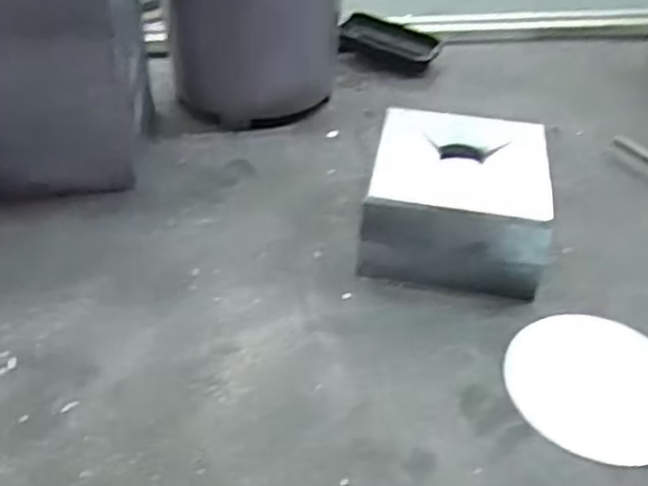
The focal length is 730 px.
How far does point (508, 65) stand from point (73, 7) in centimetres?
49.7

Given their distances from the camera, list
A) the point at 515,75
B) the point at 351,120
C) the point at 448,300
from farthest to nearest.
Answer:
the point at 515,75
the point at 351,120
the point at 448,300

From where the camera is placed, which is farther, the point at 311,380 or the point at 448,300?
the point at 448,300

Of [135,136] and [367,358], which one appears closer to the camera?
[367,358]

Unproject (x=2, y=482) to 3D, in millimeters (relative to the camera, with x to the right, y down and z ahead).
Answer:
(-176, 131, 399)

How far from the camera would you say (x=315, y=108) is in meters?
0.720

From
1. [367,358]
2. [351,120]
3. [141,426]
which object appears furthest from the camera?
[351,120]

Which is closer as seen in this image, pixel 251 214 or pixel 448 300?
pixel 448 300

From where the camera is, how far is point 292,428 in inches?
16.96

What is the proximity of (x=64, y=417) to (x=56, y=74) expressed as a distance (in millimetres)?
258

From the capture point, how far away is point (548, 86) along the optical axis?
0.802 m

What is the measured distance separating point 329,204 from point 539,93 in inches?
12.87

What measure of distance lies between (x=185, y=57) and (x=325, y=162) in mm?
160

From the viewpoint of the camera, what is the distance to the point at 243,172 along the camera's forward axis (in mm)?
631

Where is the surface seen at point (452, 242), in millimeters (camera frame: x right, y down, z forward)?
(91, 0, 514)

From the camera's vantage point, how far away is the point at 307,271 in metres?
0.541

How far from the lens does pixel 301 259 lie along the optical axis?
55.1 centimetres

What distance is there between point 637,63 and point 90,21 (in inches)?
24.55

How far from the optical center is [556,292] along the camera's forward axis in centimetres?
52.9

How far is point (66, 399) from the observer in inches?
17.39

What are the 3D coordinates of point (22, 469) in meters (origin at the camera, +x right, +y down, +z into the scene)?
(-0.168, 0.126, 0.406)

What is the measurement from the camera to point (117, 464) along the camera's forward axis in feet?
1.342

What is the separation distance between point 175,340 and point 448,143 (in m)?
0.246
